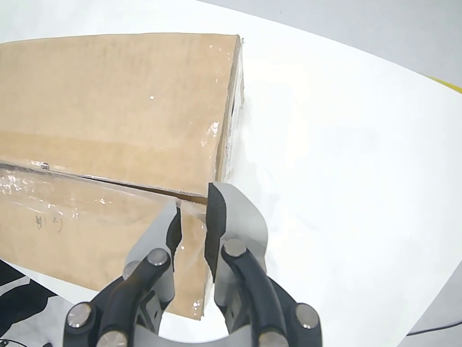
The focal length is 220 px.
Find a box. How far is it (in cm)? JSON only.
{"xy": [120, 125], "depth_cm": 17.3}
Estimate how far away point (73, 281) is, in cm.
22.9
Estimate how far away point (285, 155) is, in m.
0.316
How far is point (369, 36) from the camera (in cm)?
74.4
